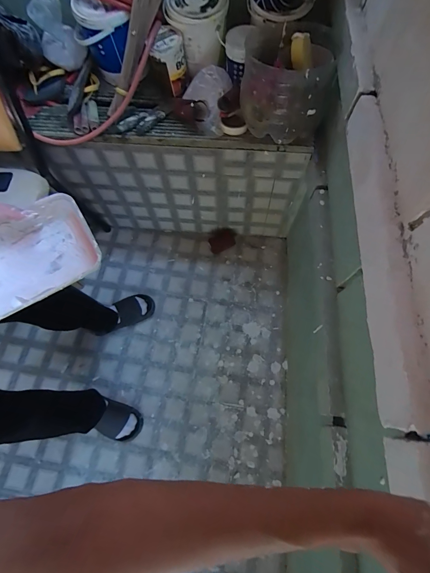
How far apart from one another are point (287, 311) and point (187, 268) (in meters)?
0.48

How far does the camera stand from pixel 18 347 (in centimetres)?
118.7

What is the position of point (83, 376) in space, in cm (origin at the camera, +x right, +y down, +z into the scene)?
(-52.4, 35.6, 116.4)

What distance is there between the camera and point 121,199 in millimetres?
1149

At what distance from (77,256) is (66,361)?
94.1 cm

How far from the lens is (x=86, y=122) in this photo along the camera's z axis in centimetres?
85.9

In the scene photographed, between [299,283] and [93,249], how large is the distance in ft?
3.18

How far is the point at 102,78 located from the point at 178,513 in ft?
3.78

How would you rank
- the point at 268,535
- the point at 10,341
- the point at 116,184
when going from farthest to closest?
the point at 10,341, the point at 116,184, the point at 268,535

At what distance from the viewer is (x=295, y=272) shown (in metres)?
1.23

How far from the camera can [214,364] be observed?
117.4 centimetres

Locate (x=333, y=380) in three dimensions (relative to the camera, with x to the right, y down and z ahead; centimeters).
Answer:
(26.0, 20.6, 63.0)

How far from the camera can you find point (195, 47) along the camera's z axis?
83.1 centimetres

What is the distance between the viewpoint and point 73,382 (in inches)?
45.42

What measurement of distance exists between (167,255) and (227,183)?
0.47 m

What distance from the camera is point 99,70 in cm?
90.9

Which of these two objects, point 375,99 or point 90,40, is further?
point 90,40

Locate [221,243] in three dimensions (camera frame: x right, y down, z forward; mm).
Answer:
(34, -199, 1327)

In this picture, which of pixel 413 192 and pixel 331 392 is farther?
pixel 331 392

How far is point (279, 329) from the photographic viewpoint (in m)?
1.20

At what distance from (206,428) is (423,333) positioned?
2.975 ft

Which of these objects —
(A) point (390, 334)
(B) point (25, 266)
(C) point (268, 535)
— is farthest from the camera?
(A) point (390, 334)

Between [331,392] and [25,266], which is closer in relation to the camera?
[25,266]
